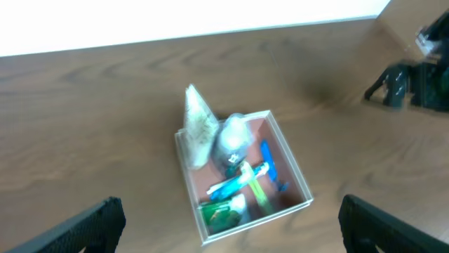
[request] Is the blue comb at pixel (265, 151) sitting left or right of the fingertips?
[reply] right
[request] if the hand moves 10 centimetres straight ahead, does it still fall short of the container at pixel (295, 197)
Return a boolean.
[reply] True
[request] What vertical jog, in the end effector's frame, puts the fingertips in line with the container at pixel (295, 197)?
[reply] Move 23.9 centimetres down.
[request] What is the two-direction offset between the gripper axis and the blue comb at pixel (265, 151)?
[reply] Shift 8.6 centimetres to the right and 19.7 centimetres down.
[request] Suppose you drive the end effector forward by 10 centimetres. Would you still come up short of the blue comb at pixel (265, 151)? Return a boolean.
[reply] True
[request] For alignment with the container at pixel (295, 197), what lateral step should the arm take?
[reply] It comes to 13.2 centimetres to the right.
